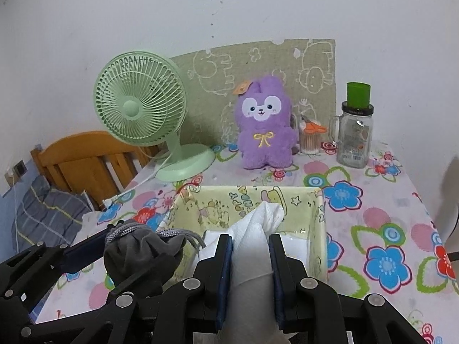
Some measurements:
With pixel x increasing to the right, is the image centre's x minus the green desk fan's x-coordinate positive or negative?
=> positive
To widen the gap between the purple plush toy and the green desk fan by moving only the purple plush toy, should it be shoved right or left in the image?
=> right
